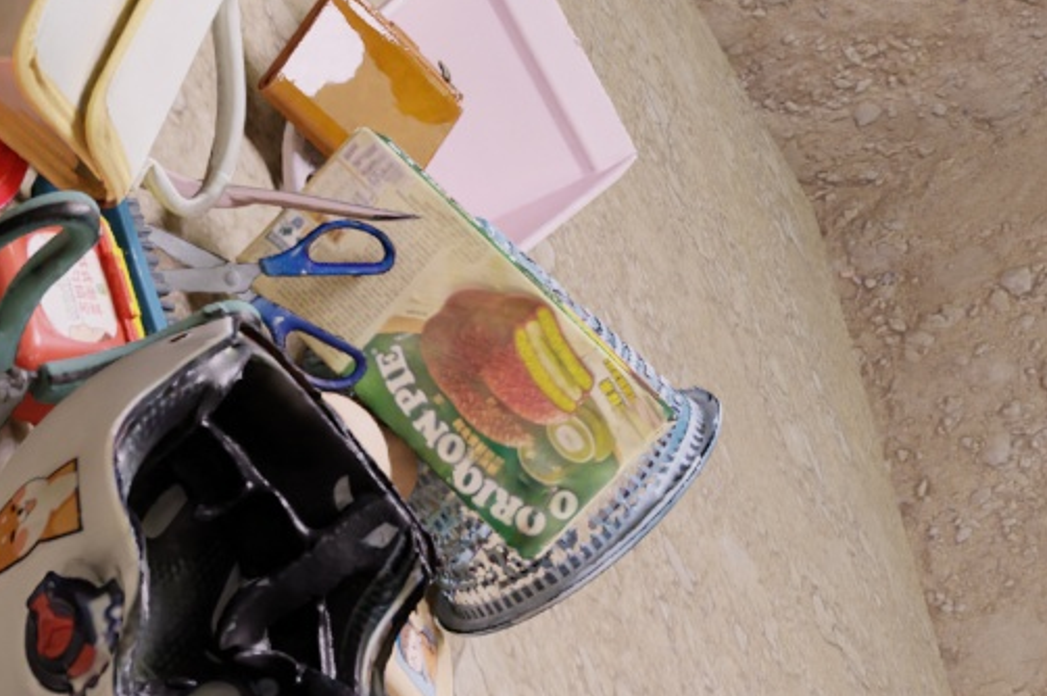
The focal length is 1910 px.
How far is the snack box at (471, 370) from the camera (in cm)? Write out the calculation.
Edge pixels: (313, 182), (641, 471)
Actual size ≈ 24.6 cm
Size in the image = √((641 - 313)² + (471 - 182)²) = 437 px
Distance from the camera = focal length × actual size / size in the image = 1910 × 24.6 / 437 = 107.5 cm
